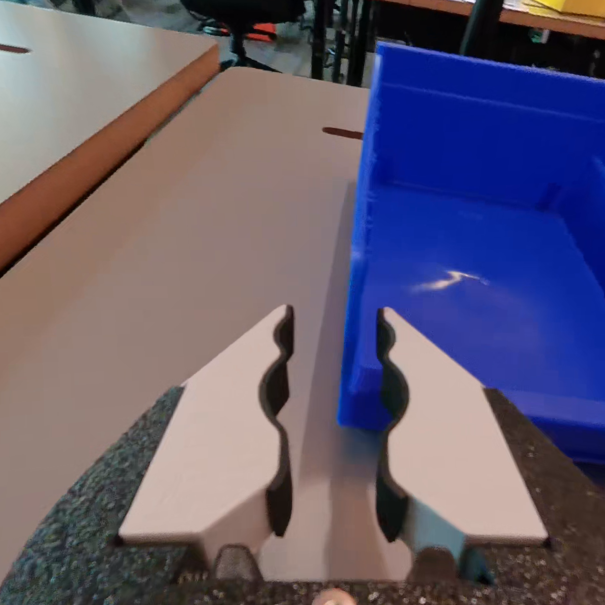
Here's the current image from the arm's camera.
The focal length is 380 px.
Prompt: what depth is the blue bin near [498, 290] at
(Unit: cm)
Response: 27.2 cm.

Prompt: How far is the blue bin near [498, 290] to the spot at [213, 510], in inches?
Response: 10.5 in.

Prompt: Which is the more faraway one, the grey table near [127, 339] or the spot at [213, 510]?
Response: The grey table near [127, 339].

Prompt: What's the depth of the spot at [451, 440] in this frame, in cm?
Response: 7.5 cm.

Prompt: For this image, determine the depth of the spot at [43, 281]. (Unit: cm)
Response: 25.6 cm.

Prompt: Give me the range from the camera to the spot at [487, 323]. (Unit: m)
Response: 0.247 m.

